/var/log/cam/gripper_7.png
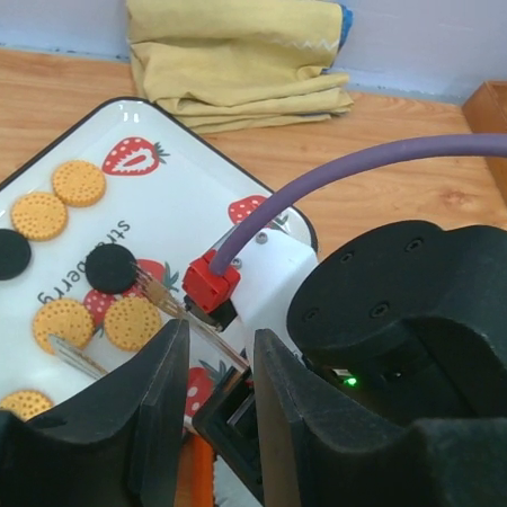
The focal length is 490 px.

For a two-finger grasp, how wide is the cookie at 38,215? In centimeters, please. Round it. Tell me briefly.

Width-wise, the cookie at 38,215 comes in at 5 cm.

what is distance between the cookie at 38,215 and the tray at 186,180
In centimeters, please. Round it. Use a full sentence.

The real-world distance between the cookie at 38,215 and the tray at 186,180 is approximately 15 cm.

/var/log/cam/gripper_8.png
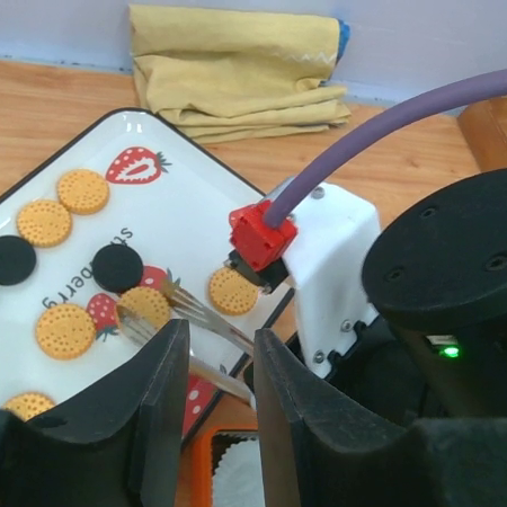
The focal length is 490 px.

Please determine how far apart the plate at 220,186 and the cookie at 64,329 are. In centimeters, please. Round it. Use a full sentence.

The estimated distance from the cookie at 64,329 to the plate at 220,186 is 22 cm.

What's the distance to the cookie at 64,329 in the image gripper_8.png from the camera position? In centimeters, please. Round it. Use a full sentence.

The camera is separated from the cookie at 64,329 in the image gripper_8.png by 41 cm.

